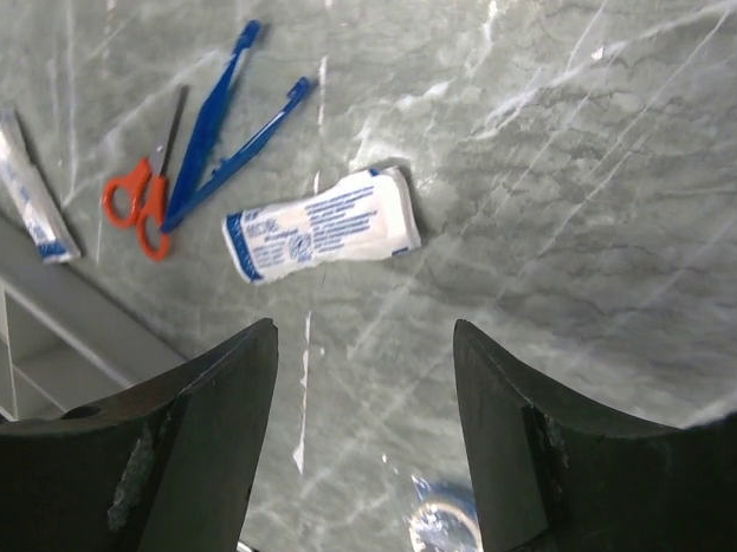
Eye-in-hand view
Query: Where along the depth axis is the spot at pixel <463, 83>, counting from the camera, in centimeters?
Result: Approximately 13.9 cm.
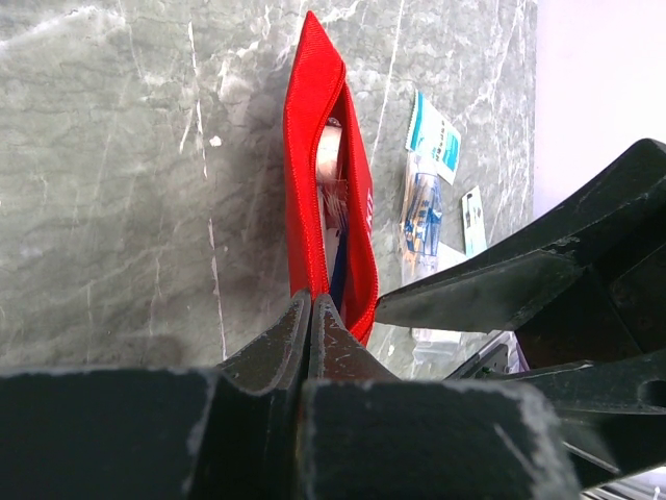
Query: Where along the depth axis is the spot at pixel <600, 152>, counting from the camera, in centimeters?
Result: Approximately 62.5 cm.
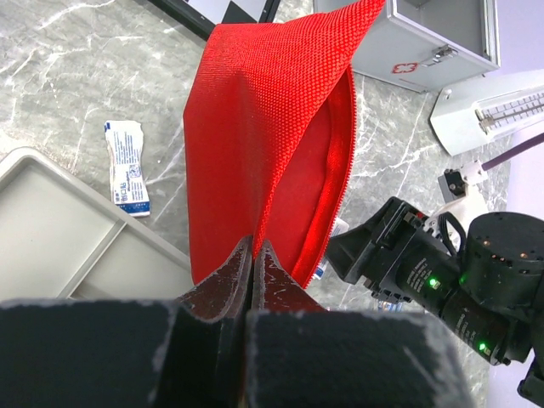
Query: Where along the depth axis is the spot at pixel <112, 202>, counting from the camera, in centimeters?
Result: Approximately 25.6 cm.
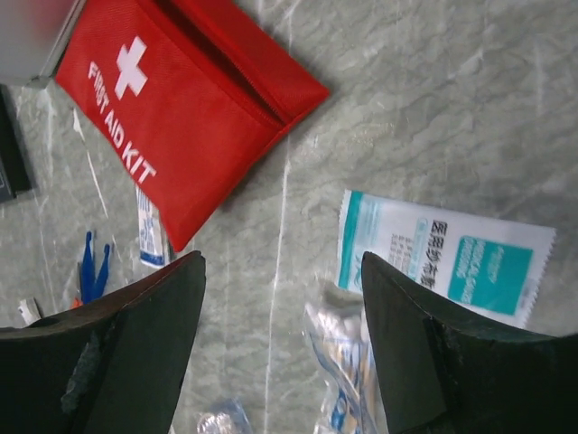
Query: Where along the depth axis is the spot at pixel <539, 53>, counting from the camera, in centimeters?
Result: Approximately 15.0 cm.
